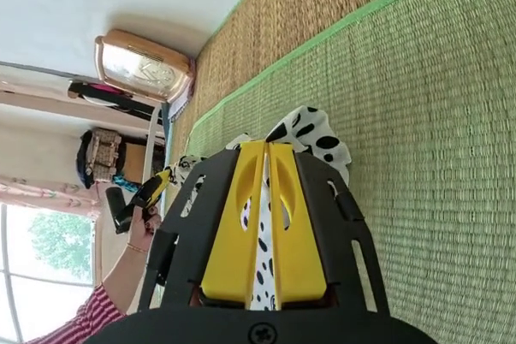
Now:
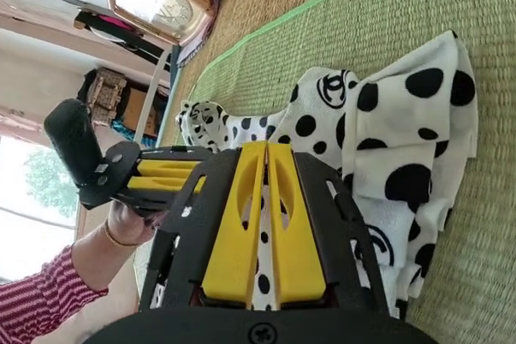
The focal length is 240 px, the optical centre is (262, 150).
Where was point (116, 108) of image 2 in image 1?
[115, 164]
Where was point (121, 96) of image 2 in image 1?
[118, 152]
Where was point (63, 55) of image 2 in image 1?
[57, 120]
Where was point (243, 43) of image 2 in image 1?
[221, 105]
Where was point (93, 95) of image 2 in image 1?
[92, 154]
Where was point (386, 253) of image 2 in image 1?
hidden
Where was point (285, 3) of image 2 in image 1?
[246, 73]
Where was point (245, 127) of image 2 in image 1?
hidden
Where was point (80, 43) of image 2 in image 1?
[72, 108]
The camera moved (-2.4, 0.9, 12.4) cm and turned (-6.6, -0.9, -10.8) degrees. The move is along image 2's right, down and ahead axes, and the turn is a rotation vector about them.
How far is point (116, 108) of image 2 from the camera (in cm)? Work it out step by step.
Match in image 1: (115, 164)
Lens distortion: too large to triangulate
Estimated depth ≈ 179.6 cm
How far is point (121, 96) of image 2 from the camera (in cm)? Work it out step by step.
Match in image 1: (118, 152)
Lens distortion: too large to triangulate
Estimated depth ≈ 183.5 cm
